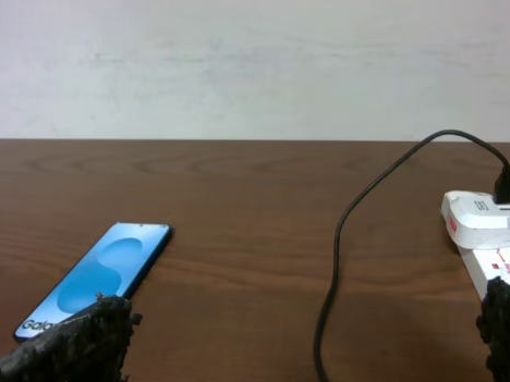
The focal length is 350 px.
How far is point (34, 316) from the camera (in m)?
0.299
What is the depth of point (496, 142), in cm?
58.5
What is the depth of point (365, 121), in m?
0.601
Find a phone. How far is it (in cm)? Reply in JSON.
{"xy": [112, 268], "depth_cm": 34.6}
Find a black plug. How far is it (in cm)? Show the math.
Pixel: (505, 186)
Opposite edges: (505, 167), (505, 204)
Span in pixels = 204 - 167 = 37 px
Physical span ≈ 3.5 cm
Distance = focal length * physical span / span in pixels = 350 * 3.5 / 37 = 33.1 cm
